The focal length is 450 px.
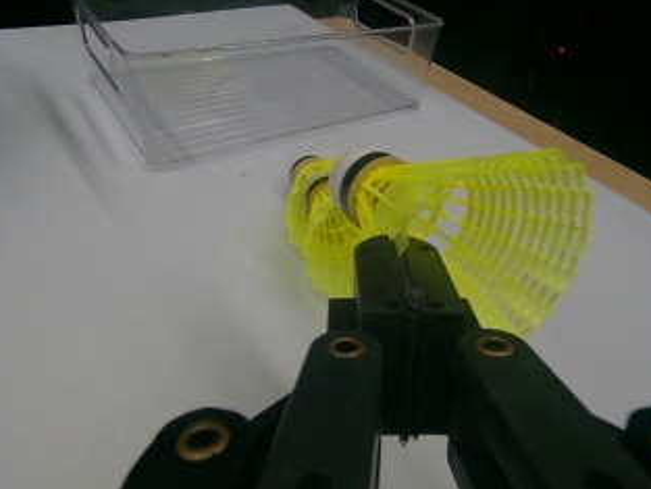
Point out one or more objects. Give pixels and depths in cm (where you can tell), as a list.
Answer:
- held shuttlecock (475, 217)
- bin (256, 96): 31.9 cm

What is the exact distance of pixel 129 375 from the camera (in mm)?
205

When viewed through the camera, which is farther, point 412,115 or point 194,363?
point 412,115

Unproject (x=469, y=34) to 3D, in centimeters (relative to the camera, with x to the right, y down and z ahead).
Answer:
(45.9, -67.1, 140.9)

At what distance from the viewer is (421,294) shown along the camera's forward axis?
0.08 meters

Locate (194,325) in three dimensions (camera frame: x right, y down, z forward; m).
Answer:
(-0.064, 0.040, 0.226)

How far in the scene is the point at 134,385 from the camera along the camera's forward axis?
0.660 ft

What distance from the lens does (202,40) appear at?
476 millimetres

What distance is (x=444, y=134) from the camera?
1.283 ft

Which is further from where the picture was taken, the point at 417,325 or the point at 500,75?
the point at 500,75

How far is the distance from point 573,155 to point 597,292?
0.20 meters

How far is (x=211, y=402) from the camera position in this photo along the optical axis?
19.9 centimetres

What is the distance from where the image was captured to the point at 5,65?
1.276 feet

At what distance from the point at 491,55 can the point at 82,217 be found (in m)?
1.47

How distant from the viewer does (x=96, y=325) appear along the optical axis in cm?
22.1

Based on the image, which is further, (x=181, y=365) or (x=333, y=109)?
(x=333, y=109)

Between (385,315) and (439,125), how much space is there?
1.176 ft

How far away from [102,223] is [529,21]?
1511mm
